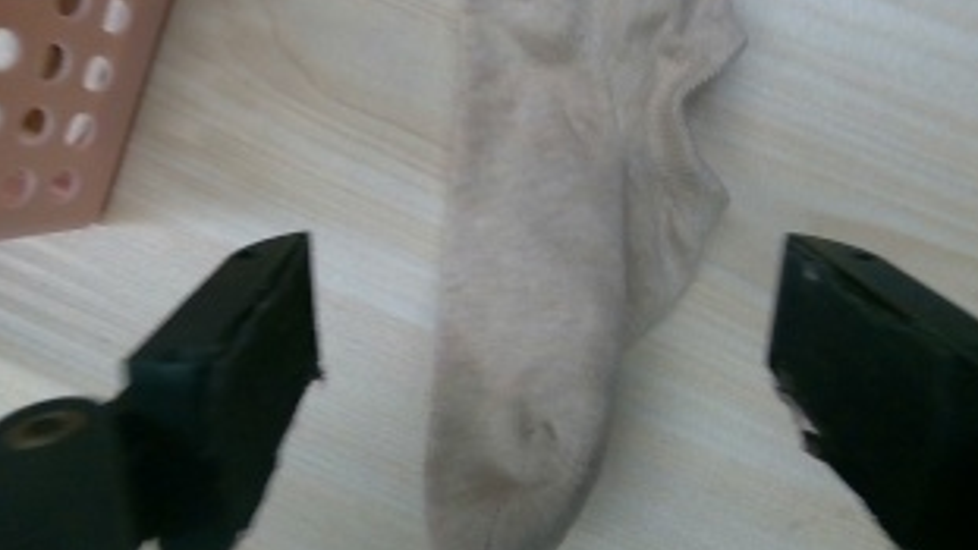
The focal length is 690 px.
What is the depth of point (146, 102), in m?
0.19
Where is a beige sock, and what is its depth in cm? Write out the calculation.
Position in the image: (602, 33)
Edges: (446, 224), (700, 246)
Size in the image = √((700 - 446)² + (246 - 224)²) = 255 px
Real size ≈ 6.7 cm
Distance from the camera = focal length · real size / size in the image = 690 · 6.7 / 255 = 18.1 cm
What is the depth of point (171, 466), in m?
0.07
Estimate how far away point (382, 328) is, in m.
0.19
